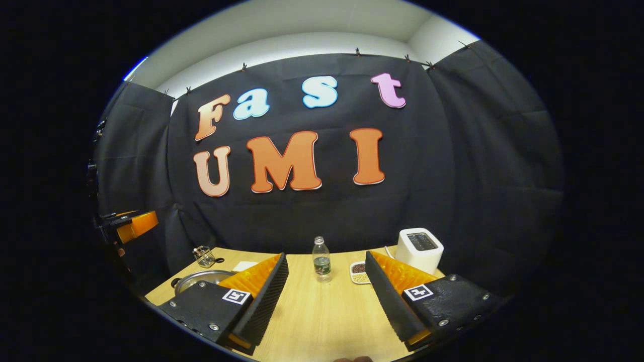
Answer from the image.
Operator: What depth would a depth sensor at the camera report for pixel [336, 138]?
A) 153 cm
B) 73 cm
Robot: B
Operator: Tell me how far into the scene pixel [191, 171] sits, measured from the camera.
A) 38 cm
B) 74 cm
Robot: B
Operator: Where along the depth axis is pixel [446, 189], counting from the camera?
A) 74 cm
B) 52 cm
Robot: A
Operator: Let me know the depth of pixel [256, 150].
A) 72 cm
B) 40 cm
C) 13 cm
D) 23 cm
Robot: A
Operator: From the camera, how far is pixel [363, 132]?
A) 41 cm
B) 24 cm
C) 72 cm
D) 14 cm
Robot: C
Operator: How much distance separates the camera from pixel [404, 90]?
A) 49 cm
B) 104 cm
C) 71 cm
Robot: C
